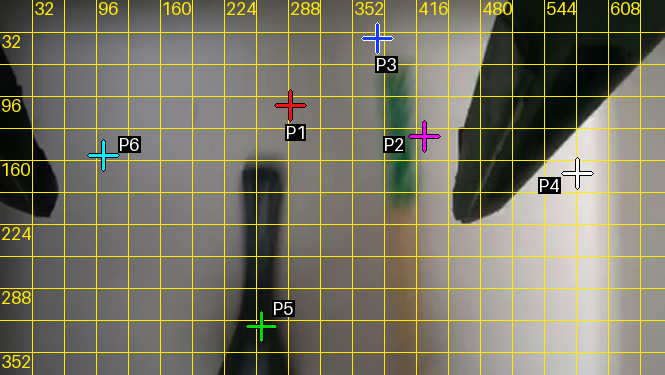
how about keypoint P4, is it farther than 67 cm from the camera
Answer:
No
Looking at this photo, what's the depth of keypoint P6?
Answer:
25 cm
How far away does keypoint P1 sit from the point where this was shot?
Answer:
26 cm
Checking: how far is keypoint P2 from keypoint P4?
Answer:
8 cm
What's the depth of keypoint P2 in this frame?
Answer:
27 cm
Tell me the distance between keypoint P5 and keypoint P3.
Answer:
15 cm
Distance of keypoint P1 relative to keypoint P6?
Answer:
10 cm
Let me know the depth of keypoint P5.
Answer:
25 cm
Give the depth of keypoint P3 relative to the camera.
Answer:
27 cm
